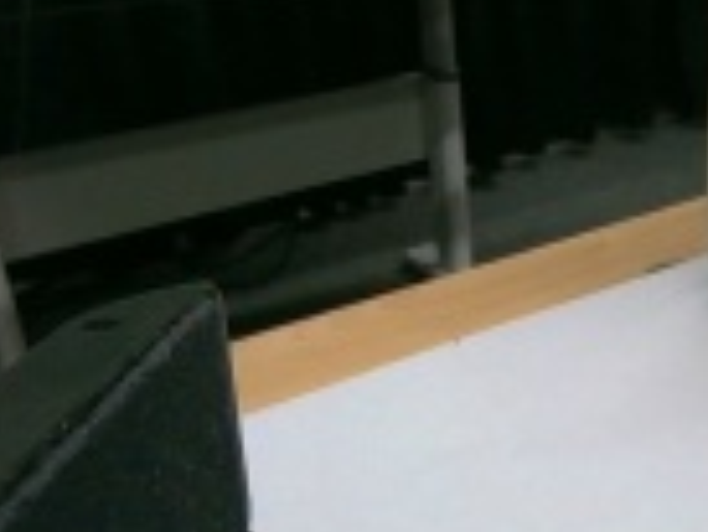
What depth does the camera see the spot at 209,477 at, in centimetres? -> Approx. 9.5 cm
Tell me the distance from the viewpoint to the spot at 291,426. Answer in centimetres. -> Approx. 43.5 cm
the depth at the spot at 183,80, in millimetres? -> Approx. 2131 mm
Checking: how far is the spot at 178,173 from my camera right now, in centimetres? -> Approx. 183.3 cm
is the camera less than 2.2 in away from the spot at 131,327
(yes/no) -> No
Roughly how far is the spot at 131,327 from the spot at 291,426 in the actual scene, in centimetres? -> Approx. 34.7 cm
